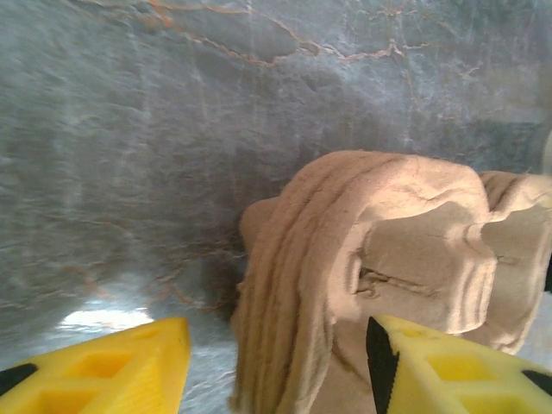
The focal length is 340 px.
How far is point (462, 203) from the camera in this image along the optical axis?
12.2cm

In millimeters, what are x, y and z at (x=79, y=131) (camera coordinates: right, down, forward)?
(-56, -22, 98)

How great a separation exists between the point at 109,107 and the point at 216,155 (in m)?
0.039

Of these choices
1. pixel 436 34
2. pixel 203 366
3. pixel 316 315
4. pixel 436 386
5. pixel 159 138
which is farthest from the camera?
pixel 436 34

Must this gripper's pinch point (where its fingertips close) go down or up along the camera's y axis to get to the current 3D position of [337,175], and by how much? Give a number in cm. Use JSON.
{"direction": "up", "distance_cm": 4.3}

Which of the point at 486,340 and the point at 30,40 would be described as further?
the point at 486,340

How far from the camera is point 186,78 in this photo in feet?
0.374

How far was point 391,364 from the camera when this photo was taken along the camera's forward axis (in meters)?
0.073

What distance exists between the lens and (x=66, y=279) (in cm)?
10.2

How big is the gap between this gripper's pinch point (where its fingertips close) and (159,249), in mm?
52

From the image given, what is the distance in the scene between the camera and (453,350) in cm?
7.0

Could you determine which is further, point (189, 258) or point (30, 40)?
point (189, 258)

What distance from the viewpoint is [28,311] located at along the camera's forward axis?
97mm

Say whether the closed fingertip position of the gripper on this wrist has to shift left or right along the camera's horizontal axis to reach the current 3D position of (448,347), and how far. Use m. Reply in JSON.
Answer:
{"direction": "right", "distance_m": 0.036}

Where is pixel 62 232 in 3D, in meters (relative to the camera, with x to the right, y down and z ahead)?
(-0.062, 0.007, 0.099)

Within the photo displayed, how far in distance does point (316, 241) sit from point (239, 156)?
6.4 cm

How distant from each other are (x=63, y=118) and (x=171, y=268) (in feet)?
0.194

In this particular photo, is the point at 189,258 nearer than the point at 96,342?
No

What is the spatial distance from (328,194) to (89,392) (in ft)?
0.209

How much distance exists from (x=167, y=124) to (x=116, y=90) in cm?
1.8

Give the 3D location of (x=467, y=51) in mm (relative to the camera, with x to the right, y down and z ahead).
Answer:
(132, -105, 226)

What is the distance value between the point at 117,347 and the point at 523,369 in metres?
0.081

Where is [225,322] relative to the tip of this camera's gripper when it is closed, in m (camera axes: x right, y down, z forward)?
(-0.020, 0.013, 0.048)

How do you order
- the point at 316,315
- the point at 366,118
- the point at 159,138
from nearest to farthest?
the point at 316,315, the point at 159,138, the point at 366,118

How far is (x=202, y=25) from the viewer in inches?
4.49

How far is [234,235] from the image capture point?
136 mm

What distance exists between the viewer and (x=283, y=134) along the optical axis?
0.143m
